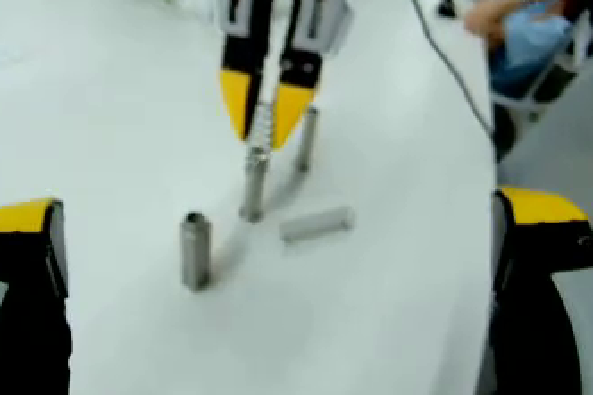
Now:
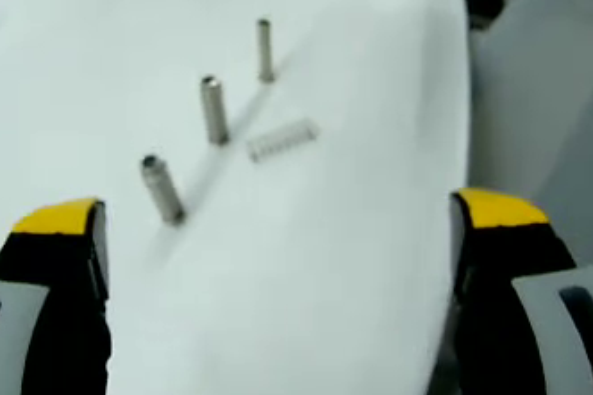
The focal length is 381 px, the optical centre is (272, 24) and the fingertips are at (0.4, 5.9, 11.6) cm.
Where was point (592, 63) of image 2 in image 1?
out of view
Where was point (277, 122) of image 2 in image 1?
[313, 209]
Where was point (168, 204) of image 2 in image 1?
[197, 267]
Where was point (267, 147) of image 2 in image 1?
[300, 231]
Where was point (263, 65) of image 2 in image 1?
[302, 152]
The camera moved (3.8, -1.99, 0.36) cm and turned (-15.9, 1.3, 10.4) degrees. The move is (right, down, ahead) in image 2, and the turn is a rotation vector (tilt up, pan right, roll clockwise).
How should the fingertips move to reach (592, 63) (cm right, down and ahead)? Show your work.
Match in image 1: out of view, so can't triangulate
Estimated depth ≈ 20.2 cm
Right of the camera ≈ 23.1 cm
Down from the camera ≈ 2.9 cm
Offset = (right, down, depth) - fingertips = (23.1, 2.9, 20.2) - (0.4, 5.9, 11.6) = (22.7, -3.0, 8.6) cm
Between the fingers? no
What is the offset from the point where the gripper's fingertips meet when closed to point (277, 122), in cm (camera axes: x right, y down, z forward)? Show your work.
Match in image 1: (313, 209)
Lens distortion: too large to triangulate
Estimated depth ≈ 29.2 cm
Right of the camera ≈ 0.4 cm
Down from the camera ≈ 7.7 cm
Offset = (right, down, depth) - fingertips = (0.4, 7.7, 29.2) - (0.4, 5.9, 11.6) = (0.0, 1.8, 17.6) cm
Between the fingers? no
